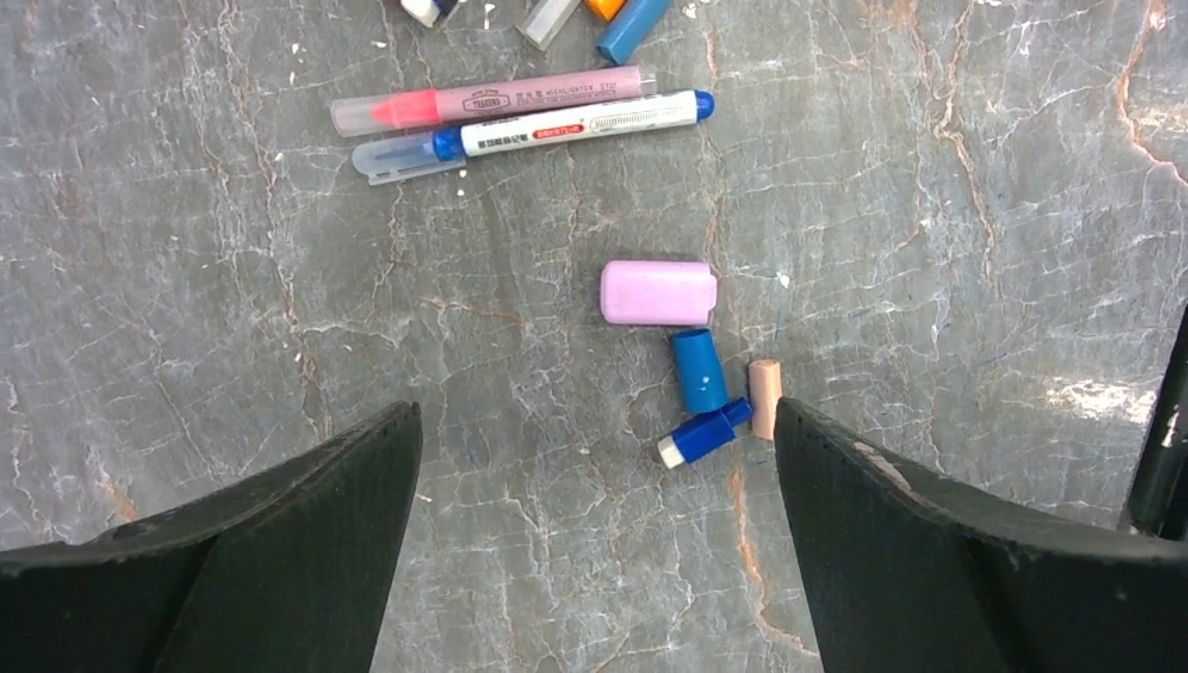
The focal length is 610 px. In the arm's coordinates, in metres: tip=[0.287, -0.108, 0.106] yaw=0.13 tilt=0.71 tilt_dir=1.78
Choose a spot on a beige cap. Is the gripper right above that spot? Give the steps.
Beige cap: pixel (765, 368)
Spot straight below the gripper: (613, 343)
Gap right in the image ≈ 0.060 m
Gap up in the image ≈ -0.008 m
Image right, in the arm's axes = (cos(yaw), sin(yaw)) = (cos(0.13), sin(0.13)) = (0.992, 0.130)
Image up, in the arm's axes = (-sin(yaw), cos(yaw)) = (-0.130, 0.992)
Move = gap right * image right + gap up * image up = 0.060 * (0.992, 0.130) + (-0.008) * (-0.130, 0.992) = (0.061, 0.000) m
New position = tip + move = (0.287, -0.108) + (0.061, 0.000) = (0.348, -0.108) m
Distance to move = sqrt(0.061^2 + 0.000^2) = 0.061 m
Lined up (within 0.02 m)? 0.061 >= 0.02, so no
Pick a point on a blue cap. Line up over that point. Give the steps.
Blue cap: pixel (699, 365)
Spot straight below the gripper: (613, 343)
Gap right in the image ≈ 0.034 m
Gap up in the image ≈ -0.005 m
Image right, in the arm's axes = (cos(yaw), sin(yaw)) = (cos(0.13), sin(0.13)) = (0.992, 0.130)
Image up, in the arm's axes = (-sin(yaw), cos(yaw)) = (-0.130, 0.992)
Move = gap right * image right + gap up * image up = 0.034 * (0.992, 0.130) + (-0.005) * (-0.130, 0.992) = (0.034, -0.001) m
New position = tip + move = (0.287, -0.108) + (0.034, -0.001) = (0.321, -0.109) m
Distance to move = sqrt(0.034^2 + (-0.001)^2) = 0.034 m
Lined up to begin with (within 0.02 m)? 0.034 >= 0.02, so no
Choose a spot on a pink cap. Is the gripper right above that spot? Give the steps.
Pink cap: pixel (402, 111)
Spot straight below the gripper: (613, 343)
Gap right in the image ≈ -0.076 m
Gap up in the image ≈ 0.089 m
Image right, in the arm's axes = (cos(yaw), sin(yaw)) = (cos(0.13), sin(0.13)) = (0.992, 0.130)
Image up, in the arm's axes = (-sin(yaw), cos(yaw)) = (-0.130, 0.992)
Move = gap right * image right + gap up * image up = -0.076 * (0.992, 0.130) + 0.089 * (-0.130, 0.992) = (-0.087, 0.078) m
New position = tip + move = (0.287, -0.108) + (-0.087, 0.078) = (0.200, -0.030) m
Distance to move = sqrt((-0.087)^2 + 0.078^2) = 0.117 m
Lined up (within 0.02 m)? 0.117 >= 0.02, so no
